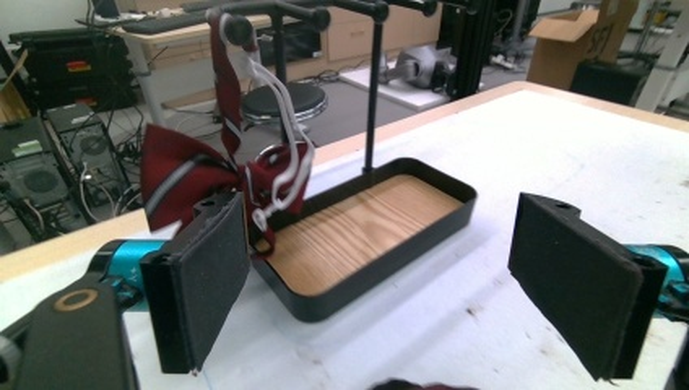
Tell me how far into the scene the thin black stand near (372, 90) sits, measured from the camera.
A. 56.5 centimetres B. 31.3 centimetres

B

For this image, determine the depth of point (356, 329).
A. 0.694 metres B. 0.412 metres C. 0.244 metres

C

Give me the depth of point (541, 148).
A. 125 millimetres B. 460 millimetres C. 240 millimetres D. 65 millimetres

B

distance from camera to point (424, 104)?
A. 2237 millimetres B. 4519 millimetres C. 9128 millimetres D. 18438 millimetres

A

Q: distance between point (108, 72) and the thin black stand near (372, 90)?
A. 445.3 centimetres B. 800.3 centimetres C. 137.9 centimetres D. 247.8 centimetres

D

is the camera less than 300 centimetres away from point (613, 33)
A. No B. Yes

B

